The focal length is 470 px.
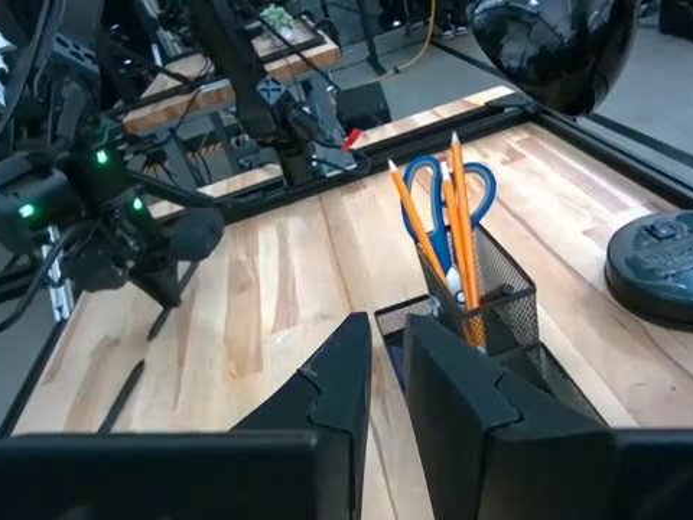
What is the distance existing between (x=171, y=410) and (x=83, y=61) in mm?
332

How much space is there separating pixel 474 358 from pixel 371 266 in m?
0.459

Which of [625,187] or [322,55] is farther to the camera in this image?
[322,55]

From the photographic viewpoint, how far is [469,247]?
0.349 m

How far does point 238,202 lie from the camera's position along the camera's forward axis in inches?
28.57

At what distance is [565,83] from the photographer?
0.344 metres

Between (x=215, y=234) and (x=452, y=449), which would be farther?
(x=215, y=234)

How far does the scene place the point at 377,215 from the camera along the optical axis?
62.6 centimetres

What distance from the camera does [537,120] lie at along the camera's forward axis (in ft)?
2.310

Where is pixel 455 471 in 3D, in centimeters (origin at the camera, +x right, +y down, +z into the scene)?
(1.7, 3.4, 7.4)

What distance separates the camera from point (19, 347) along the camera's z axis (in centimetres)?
223.0

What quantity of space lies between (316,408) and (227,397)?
0.405 m

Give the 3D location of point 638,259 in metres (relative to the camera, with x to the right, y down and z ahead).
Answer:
(0.246, -0.001, 0.390)

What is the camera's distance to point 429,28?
159.48 inches

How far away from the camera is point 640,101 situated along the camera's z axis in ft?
7.942

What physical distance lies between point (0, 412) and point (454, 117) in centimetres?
208.4

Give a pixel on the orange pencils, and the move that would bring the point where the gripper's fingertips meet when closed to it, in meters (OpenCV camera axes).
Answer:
(462, 230), offset (0.077, -0.040, 0.245)

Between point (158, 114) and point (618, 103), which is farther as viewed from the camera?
point (618, 103)
